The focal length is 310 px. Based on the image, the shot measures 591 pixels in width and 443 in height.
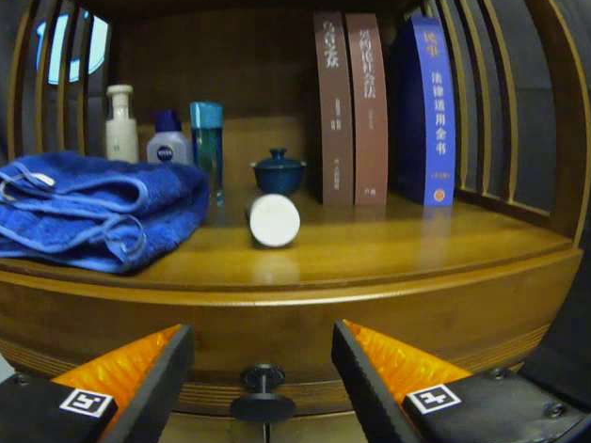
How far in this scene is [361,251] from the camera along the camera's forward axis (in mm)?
208

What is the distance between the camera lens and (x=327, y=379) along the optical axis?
0.164 meters

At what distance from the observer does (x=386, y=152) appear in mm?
332

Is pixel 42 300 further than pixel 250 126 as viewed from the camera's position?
No

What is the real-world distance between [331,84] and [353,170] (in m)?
0.114

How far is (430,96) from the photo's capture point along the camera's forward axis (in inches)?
11.84

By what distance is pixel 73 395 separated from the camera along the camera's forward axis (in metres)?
0.059

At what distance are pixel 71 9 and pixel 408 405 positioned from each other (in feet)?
1.811

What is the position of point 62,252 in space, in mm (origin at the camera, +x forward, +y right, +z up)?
(158, -150, -26)

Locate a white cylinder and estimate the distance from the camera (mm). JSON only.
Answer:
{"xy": [275, 219], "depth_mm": 214}

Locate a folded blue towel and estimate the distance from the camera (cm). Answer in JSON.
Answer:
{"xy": [90, 210], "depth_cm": 16.6}

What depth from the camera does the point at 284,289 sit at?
162 mm

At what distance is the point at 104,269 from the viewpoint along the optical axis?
0.158m

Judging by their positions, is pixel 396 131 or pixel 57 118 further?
pixel 396 131

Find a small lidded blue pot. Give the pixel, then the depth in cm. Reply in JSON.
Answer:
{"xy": [279, 172], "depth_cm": 37.9}

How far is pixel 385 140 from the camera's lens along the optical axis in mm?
328

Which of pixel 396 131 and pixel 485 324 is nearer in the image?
pixel 485 324

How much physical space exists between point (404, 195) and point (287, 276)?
0.284 m

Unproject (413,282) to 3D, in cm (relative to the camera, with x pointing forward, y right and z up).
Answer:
(16.5, 6.8, -4.1)

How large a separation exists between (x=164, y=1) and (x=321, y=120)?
35.8 cm
